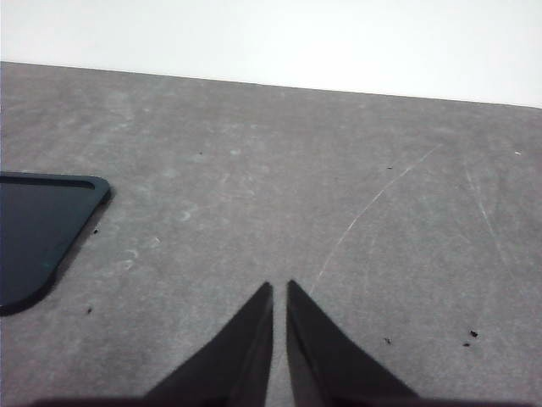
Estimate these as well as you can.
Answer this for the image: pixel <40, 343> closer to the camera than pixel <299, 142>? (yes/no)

yes

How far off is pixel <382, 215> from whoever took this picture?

about 37.7cm

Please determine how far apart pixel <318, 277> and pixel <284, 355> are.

about 7.5cm

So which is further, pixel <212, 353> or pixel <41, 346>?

pixel <41, 346>

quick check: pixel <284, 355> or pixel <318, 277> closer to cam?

pixel <284, 355>

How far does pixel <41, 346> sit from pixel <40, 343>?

about 0.3cm

